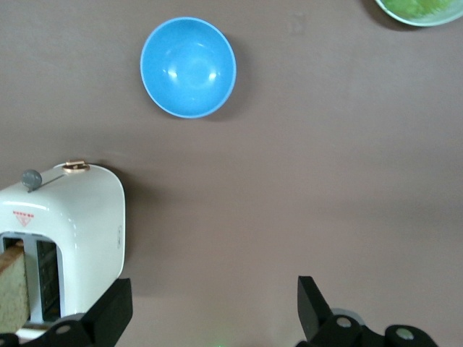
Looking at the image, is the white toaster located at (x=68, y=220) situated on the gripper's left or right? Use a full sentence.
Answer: Measured against the claw, the white toaster located at (x=68, y=220) lies left.
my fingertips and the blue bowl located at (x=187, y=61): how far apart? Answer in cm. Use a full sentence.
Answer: From the fingertips, the distance to the blue bowl located at (x=187, y=61) comes to 37.0 cm.
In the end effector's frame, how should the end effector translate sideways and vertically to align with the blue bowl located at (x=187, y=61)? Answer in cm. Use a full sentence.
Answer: The alignment correction needed for the blue bowl located at (x=187, y=61) in the gripper's own frame is 6.3 cm left and 21.7 cm up.
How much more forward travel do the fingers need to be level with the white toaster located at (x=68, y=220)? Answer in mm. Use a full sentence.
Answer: The axial distance from the jaws to the white toaster located at (x=68, y=220) is 190 mm.
